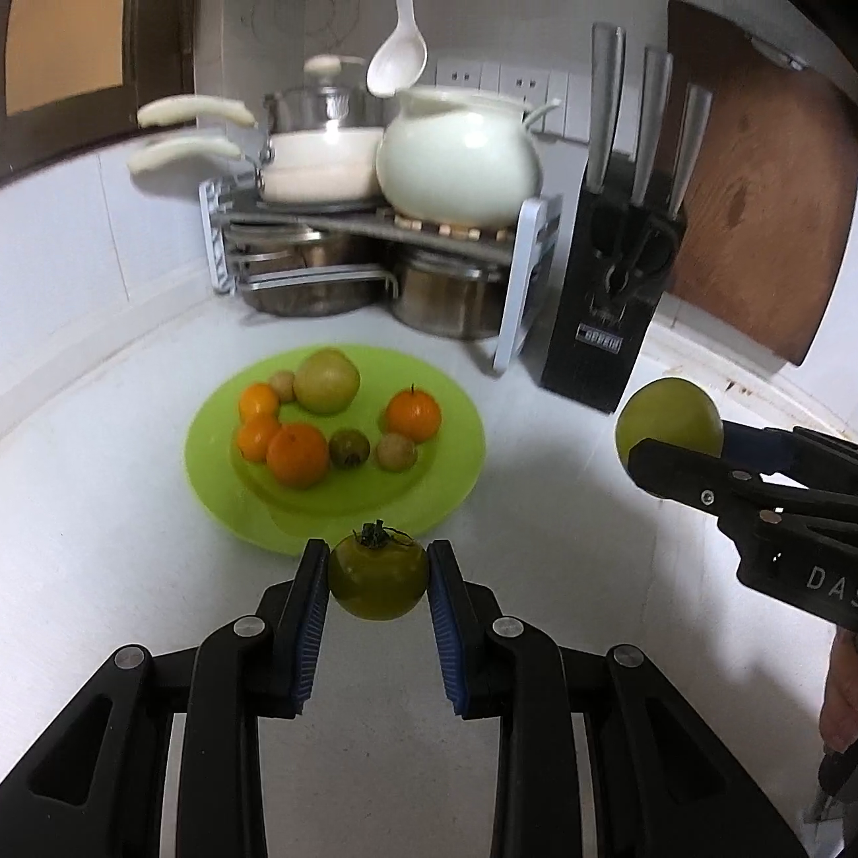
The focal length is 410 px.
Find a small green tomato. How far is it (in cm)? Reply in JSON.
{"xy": [379, 575], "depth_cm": 10.2}
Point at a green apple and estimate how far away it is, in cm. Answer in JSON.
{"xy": [327, 380], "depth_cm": 29.6}
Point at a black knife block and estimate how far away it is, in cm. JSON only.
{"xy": [614, 329], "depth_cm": 29.5}
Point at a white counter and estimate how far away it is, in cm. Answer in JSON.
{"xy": [53, 562], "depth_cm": 21.2}
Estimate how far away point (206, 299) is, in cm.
49.8
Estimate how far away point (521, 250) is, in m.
0.27
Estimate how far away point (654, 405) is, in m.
0.13
